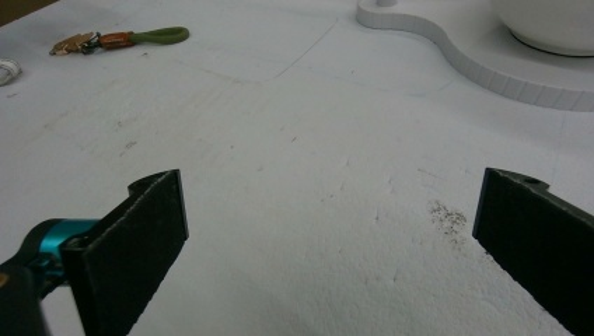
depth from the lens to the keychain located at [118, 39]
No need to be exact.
Roughly 33 centimeters from the viewpoint.
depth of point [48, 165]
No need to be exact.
Roughly 23 centimeters from the viewpoint.
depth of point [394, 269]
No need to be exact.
Roughly 15 centimeters from the viewpoint.
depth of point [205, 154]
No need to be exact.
Roughly 21 centimeters from the viewpoint.
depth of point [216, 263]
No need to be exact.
Roughly 16 centimeters from the viewpoint.
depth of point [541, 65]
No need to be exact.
Roughly 21 centimeters from the viewpoint.
